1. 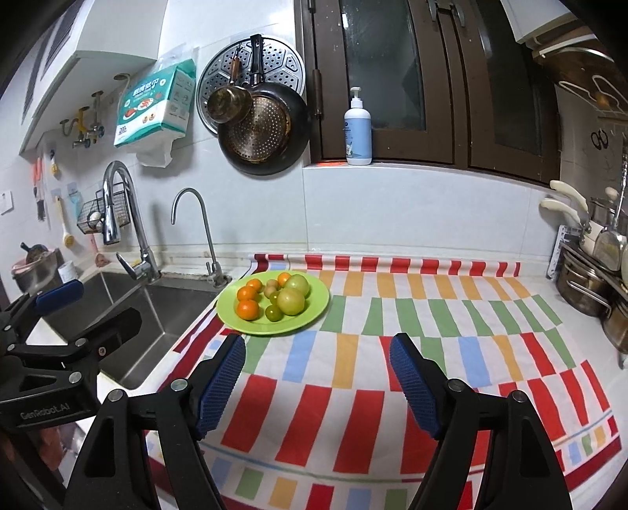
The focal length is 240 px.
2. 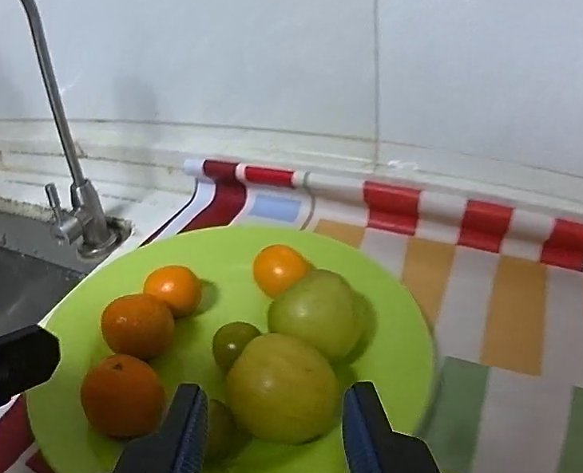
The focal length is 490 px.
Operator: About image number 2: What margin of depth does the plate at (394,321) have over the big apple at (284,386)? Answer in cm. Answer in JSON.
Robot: {"estimate_cm": 6.7}
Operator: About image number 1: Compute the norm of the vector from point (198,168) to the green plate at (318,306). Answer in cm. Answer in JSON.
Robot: {"estimate_cm": 48.2}
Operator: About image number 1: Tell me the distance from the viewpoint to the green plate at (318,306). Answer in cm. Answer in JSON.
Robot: {"estimate_cm": 43.4}
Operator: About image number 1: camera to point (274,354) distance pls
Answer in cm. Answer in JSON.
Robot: {"estimate_cm": 34.7}
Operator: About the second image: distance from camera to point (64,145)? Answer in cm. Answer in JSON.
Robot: {"estimate_cm": 35.3}
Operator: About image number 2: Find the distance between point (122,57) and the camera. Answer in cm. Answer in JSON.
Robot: {"estimate_cm": 40.4}
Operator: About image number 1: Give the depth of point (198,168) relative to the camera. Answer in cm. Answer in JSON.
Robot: {"estimate_cm": 55.4}
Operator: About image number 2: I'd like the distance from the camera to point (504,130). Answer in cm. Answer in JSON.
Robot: {"estimate_cm": 31.1}
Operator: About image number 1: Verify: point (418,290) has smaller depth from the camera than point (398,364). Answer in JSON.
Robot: {"estimate": false}
